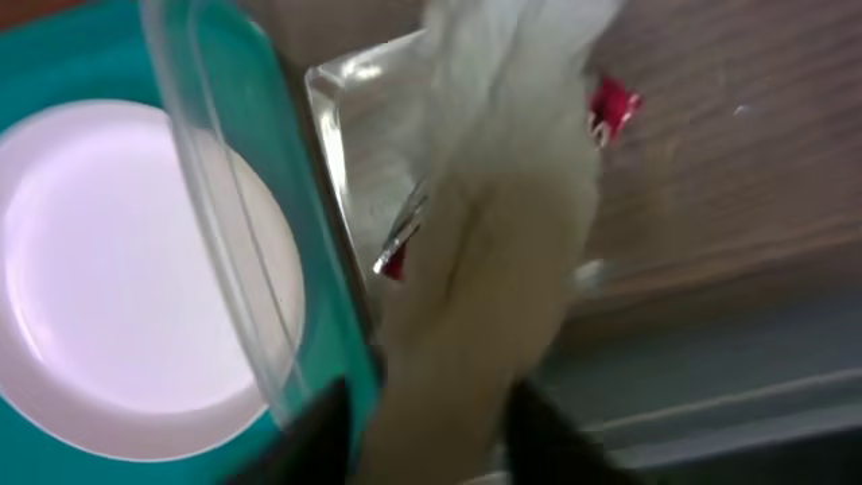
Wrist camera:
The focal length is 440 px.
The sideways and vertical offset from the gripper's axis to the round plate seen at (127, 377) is 16.9 centimetres to the left and 10.0 centimetres down.
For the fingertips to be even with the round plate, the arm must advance 11.6 centimetres.
